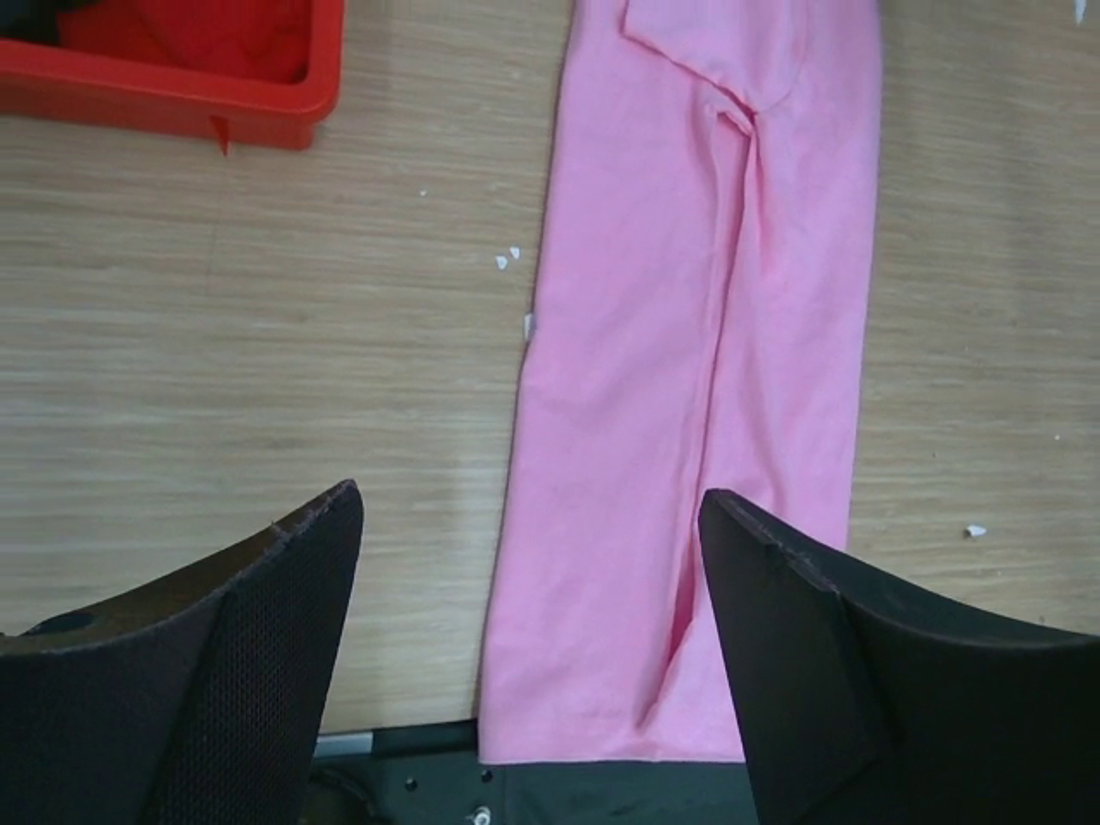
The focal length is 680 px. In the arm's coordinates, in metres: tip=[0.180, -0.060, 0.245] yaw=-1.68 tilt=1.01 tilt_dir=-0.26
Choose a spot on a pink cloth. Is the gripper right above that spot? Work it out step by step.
Pink cloth: pixel (693, 365)
Spot straight below the gripper: (437, 494)
Gap right in the image ≈ 0.157 m
Gap up in the image ≈ 0.082 m
Image right, in the arm's axes = (cos(yaw), sin(yaw)) = (cos(-1.68), sin(-1.68)) = (-0.109, -0.994)
Image up, in the arm's axes = (-sin(yaw), cos(yaw)) = (0.994, -0.109)
Move = gap right × image right + gap up × image up = 0.157 × (-0.109, -0.994) + 0.082 × (0.994, -0.109) = (0.064, -0.165) m
Goal = tip + move = (0.180, -0.060) + (0.064, -0.165) = (0.244, -0.225) m
Length of the move = √(0.064² + (-0.165)²) = 0.177 m
Lined up (within 0.02 m)? 0.177 ≥ 0.02, so no
